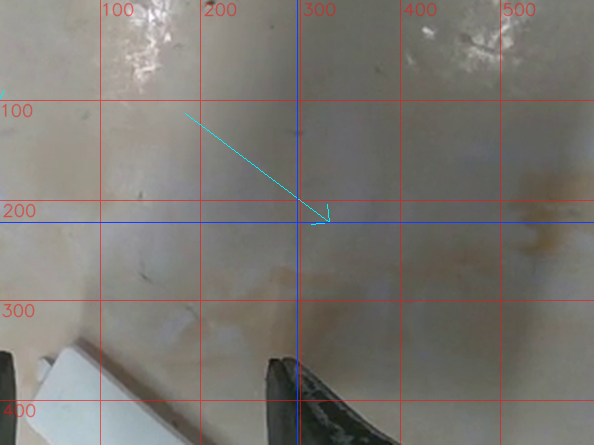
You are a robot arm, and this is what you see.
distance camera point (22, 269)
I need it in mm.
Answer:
167
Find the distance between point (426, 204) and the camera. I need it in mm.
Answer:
138
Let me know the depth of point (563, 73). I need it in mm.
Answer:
128
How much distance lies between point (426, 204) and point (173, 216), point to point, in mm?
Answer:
45
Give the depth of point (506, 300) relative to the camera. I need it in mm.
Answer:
138
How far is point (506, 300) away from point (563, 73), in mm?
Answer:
35
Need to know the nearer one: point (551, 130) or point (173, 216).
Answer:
point (551, 130)
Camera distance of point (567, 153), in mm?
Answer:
130
